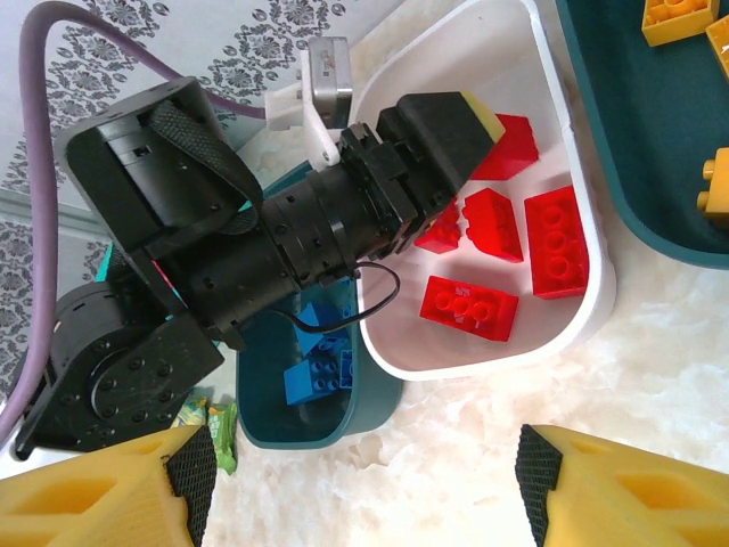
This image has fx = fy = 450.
(1) If the orange lego seen at (669, 19) were pushed toward the right edge of the photo, would it get horizontally farther from the red lego seen at (476, 310)?
Solution: Yes.
(2) Trimming the picture from its right side, which would disappear sooner: the red lego seen at (476, 310) or the orange lego seen at (669, 19)?
Solution: The orange lego.
(3) To get the dark teal tray seen at (656, 101) centred in the shot as soon as possible, should the camera turn left or right?
Solution: Right.
